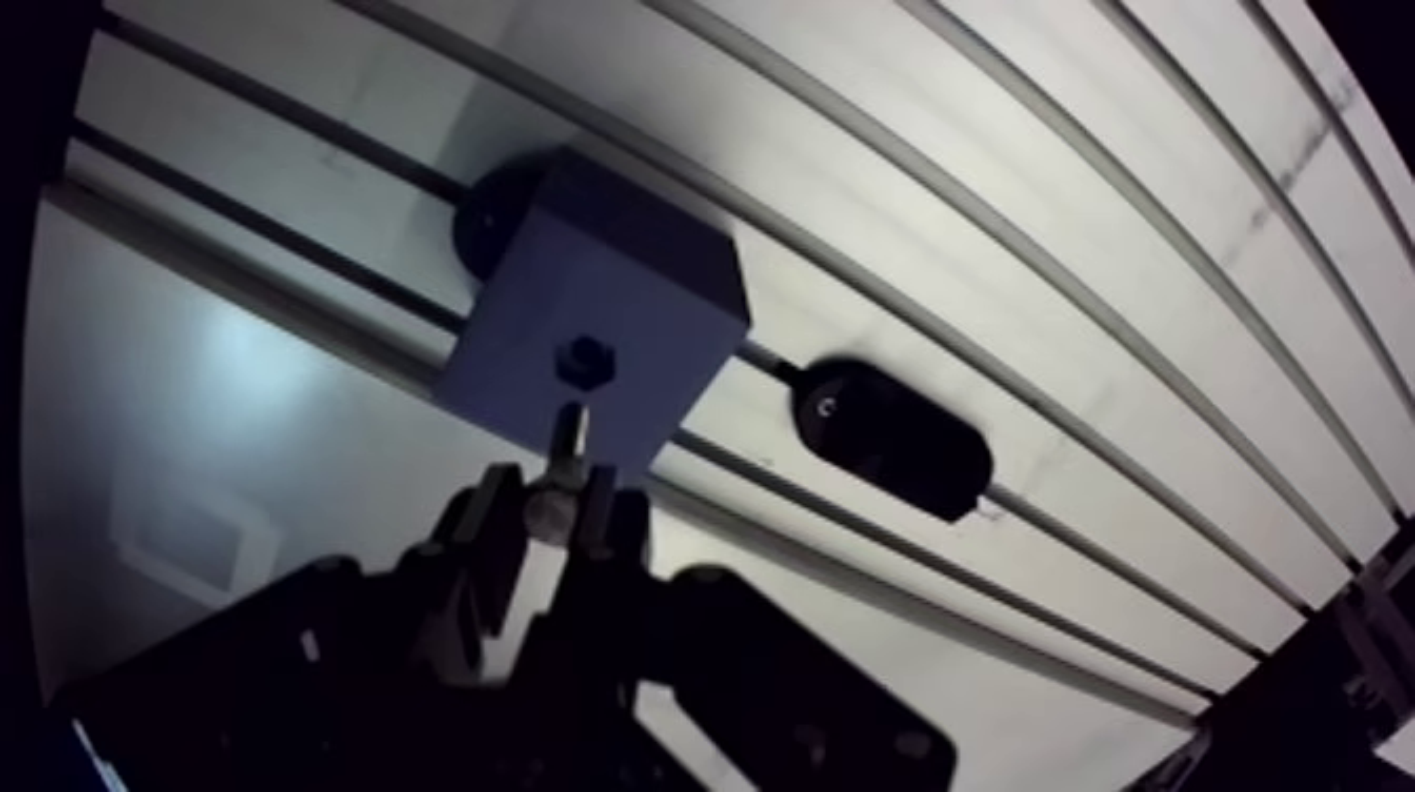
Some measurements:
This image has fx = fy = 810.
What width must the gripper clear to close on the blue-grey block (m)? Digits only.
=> 0.073
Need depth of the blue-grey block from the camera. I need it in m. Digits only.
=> 0.230
